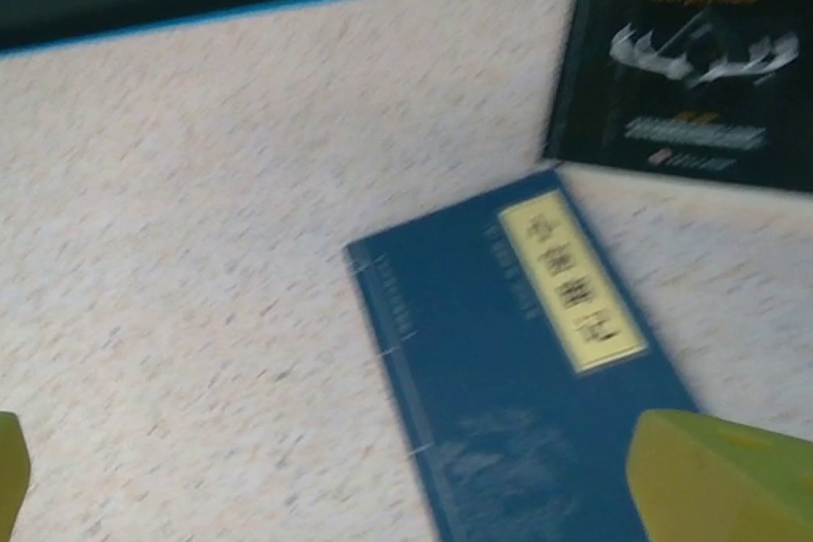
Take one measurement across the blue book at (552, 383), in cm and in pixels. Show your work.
Physical size ≈ 12.3 cm
Edges: (406, 431), (660, 348)
Apparent size = √((660 - 406)² + (431 - 348)²) = 267 px
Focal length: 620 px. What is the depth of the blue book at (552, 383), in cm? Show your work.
Depth = focal length × physical size / apparent size = 620 × 12.3 / 267 = 28.6 cm
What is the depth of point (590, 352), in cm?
28.6
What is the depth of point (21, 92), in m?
0.496
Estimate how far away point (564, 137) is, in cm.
34.7
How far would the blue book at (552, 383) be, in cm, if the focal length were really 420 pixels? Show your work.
Depth = focal length × physical size / apparent size = 420 × 12.3 / 267 = 19.3 cm
